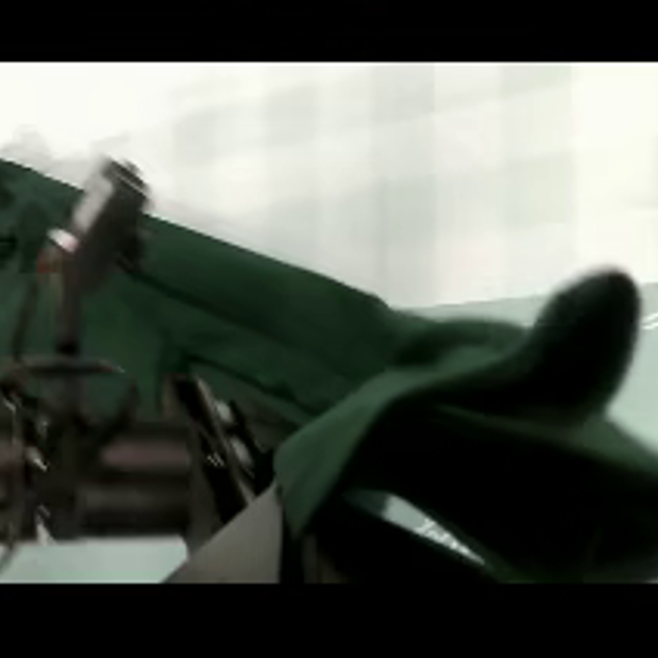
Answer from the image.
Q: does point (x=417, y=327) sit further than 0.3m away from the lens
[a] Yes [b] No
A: [a]
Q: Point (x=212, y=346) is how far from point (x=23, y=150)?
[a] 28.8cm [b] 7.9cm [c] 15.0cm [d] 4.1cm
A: [a]
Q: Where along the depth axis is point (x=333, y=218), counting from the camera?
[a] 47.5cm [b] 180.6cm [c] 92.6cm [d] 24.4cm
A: [a]
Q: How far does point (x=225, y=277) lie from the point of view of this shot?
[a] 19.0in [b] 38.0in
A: [a]
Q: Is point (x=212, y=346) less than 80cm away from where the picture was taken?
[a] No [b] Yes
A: [b]
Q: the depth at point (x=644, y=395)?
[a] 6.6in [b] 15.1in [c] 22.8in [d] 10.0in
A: [b]
